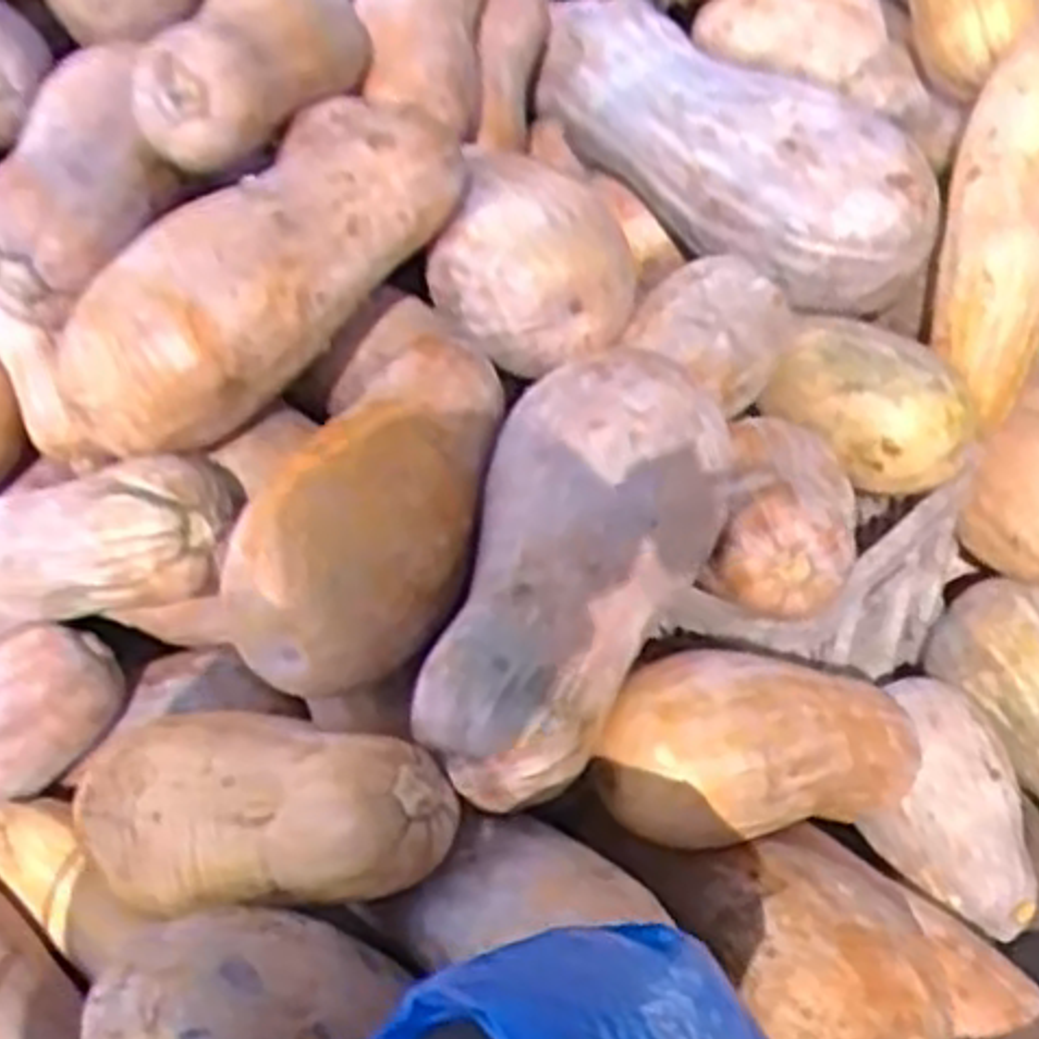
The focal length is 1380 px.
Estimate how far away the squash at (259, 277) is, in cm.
103.7
